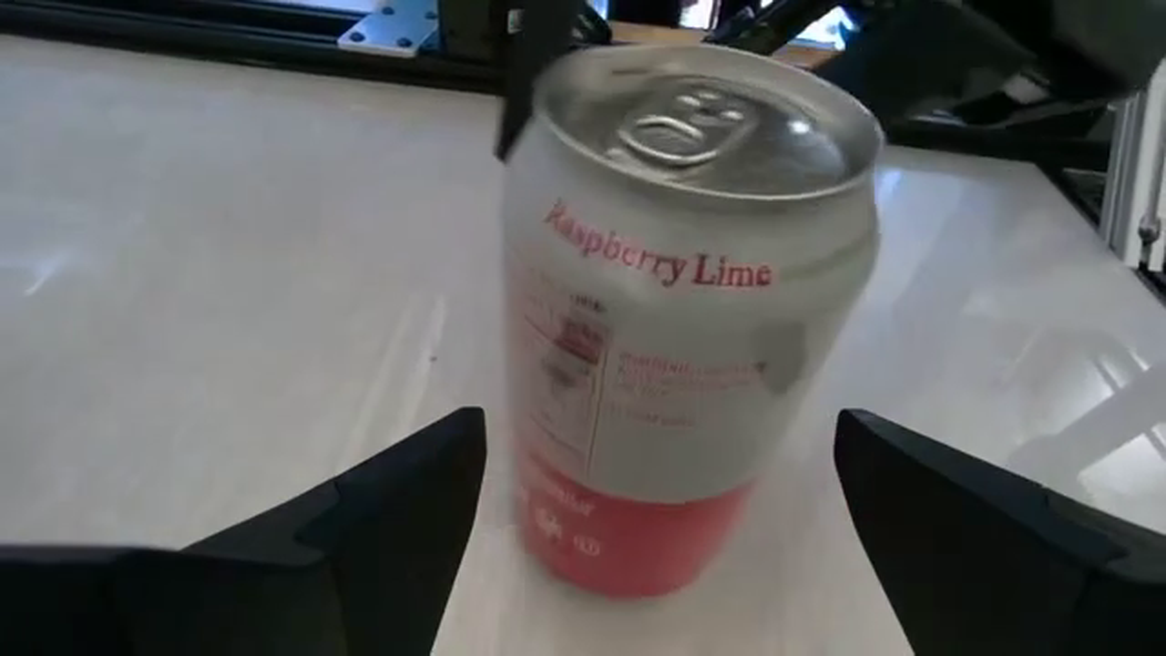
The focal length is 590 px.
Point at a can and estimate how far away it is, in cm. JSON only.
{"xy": [689, 221], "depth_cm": 8.3}
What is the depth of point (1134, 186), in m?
0.30
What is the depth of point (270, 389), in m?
0.20
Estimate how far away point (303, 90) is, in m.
0.36
